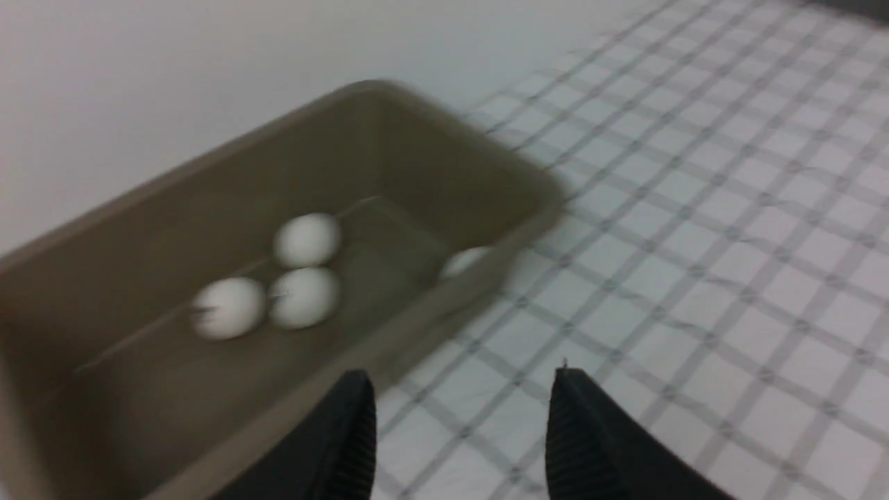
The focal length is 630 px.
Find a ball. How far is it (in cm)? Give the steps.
Location: (230, 303)
Opposite edges: (223, 279), (232, 337)
Span in the image = sqrt((232 - 223)**2 + (337 - 279)**2) = 59 px
Real span ~ 4.1 cm
Distance from the camera = focal length * real span / span in the image = 630 * 4.1 / 59 = 43.8 cm
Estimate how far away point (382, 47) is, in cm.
41.4
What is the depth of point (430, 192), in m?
0.474
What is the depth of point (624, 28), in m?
0.611
